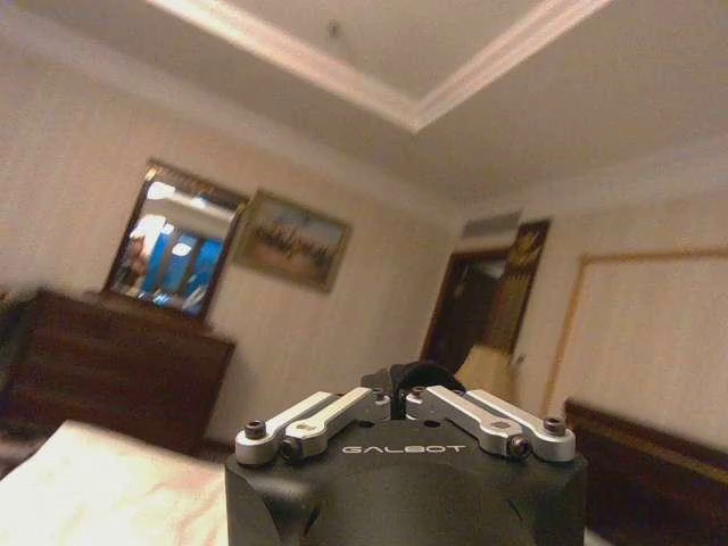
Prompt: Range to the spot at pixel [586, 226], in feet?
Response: ~8.4 ft

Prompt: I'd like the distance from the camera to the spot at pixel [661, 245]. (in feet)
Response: ~6.8 ft

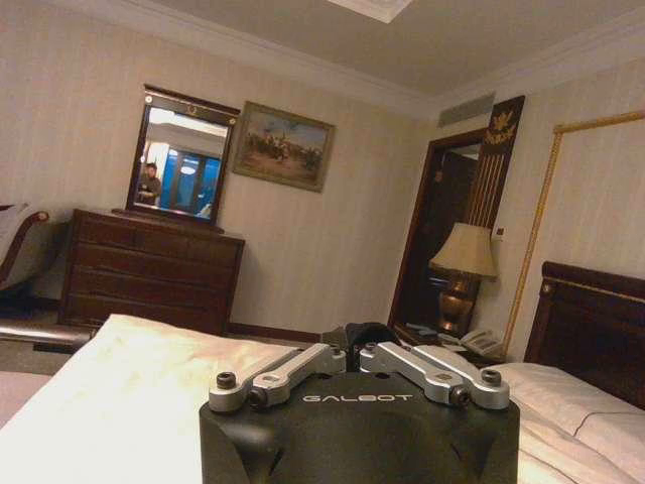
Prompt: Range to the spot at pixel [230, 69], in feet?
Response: ~10.3 ft

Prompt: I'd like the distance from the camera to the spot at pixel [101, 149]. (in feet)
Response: ~9.7 ft

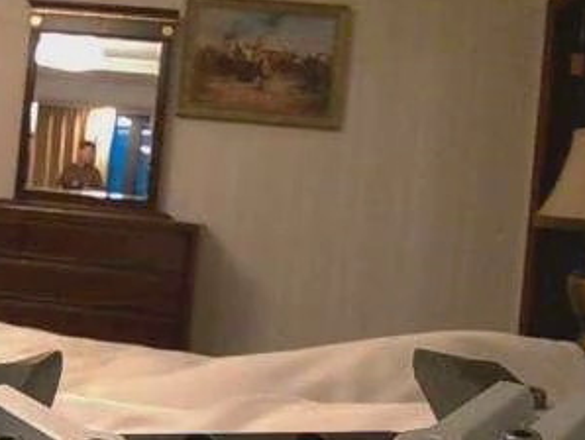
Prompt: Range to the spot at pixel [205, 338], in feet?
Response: ~12.0 ft

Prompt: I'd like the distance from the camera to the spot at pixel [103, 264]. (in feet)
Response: ~10.3 ft

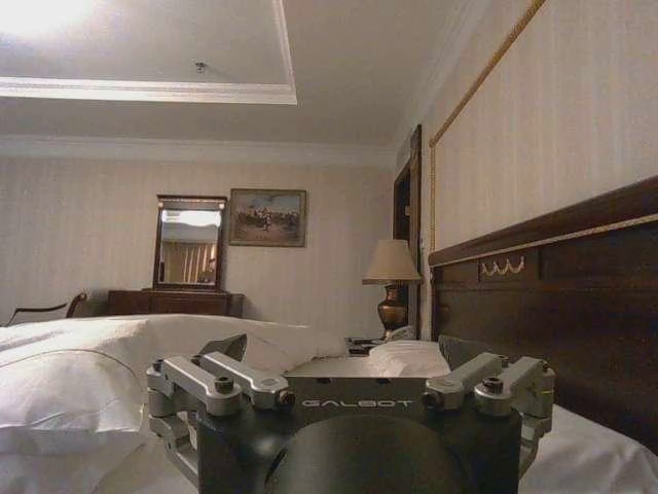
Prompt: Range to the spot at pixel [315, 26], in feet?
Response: ~7.7 ft

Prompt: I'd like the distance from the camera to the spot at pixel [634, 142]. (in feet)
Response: ~2.9 ft

